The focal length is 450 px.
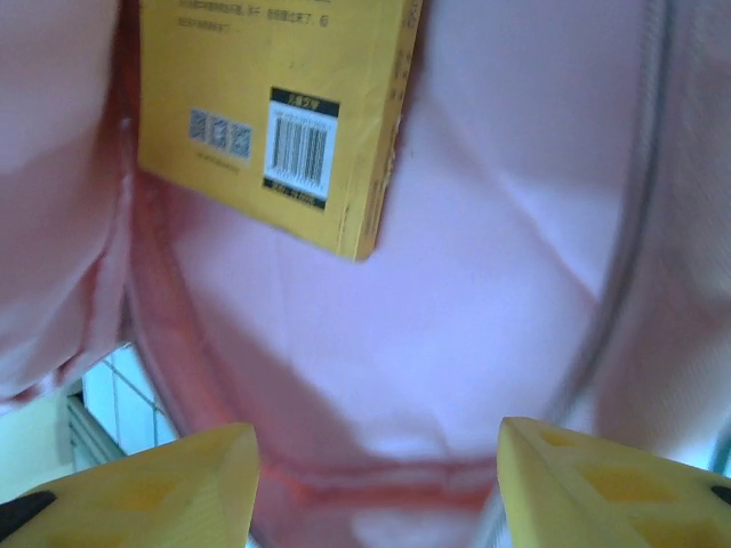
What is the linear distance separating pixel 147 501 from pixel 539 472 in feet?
0.201

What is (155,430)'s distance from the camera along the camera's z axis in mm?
436

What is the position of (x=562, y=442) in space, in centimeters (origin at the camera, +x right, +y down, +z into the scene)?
(3.4, 2.8, 7.8)

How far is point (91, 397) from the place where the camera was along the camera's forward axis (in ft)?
1.856

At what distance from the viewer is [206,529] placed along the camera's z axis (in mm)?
67

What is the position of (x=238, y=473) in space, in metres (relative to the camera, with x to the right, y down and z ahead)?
(-0.023, 0.036, 0.082)

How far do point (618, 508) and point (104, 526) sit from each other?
0.220 feet

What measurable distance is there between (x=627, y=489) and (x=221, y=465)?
65 millimetres

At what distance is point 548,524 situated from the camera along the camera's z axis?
0.068m

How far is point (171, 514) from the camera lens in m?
0.059

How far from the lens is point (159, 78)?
8.00 inches

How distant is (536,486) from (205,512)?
0.171 feet

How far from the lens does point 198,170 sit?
0.201m

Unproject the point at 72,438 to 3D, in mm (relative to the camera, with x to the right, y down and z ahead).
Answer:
(-432, 236, 659)

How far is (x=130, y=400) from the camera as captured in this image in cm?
47.2

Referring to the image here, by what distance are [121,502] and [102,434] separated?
593 millimetres

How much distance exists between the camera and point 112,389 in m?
0.507

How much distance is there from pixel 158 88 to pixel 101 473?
0.187 m
